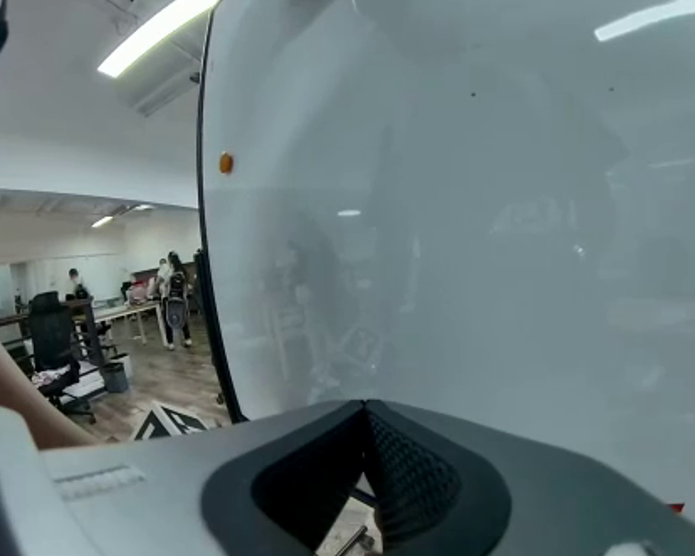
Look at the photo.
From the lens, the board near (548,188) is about 115 mm away.
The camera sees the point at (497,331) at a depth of 146 mm.
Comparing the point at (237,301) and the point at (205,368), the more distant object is the point at (205,368).
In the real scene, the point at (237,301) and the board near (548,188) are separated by 395 mm, point to point.
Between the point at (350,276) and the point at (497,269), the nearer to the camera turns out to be the point at (497,269).
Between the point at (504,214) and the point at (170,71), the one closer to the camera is the point at (504,214).
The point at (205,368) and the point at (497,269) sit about 3126 mm from each other.
